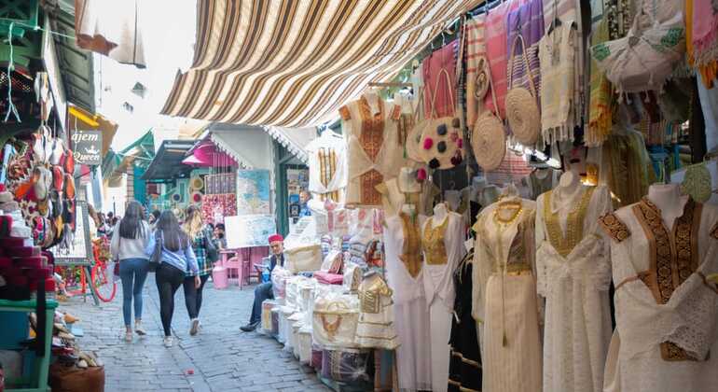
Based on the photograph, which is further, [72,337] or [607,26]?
[72,337]

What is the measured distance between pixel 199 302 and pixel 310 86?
377 centimetres

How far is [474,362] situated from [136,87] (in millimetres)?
8958

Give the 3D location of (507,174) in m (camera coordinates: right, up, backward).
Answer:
(1.11, 0.16, -4.99)

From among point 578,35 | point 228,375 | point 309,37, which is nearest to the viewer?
point 578,35

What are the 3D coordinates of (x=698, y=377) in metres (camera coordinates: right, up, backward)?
(1.36, -0.73, -2.67)

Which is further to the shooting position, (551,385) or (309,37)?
(309,37)

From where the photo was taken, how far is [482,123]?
4.12 meters

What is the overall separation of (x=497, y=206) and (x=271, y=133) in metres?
9.26

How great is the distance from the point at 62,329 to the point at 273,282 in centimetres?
310

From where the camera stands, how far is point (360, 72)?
20.9ft

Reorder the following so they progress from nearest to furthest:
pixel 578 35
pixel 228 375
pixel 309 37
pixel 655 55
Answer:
1. pixel 655 55
2. pixel 578 35
3. pixel 309 37
4. pixel 228 375

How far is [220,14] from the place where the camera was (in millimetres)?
4449

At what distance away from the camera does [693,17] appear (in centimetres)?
226

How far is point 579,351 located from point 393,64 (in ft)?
12.1

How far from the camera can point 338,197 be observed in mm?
7648

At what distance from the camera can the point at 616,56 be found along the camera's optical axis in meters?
2.72

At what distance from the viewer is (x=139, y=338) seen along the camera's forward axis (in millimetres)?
8820

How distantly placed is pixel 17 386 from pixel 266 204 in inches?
407

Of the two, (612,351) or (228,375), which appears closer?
(612,351)

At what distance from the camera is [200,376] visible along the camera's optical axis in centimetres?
674

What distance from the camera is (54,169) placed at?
27.5 ft

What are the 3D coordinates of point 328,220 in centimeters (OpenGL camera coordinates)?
(-34, -28, -755)
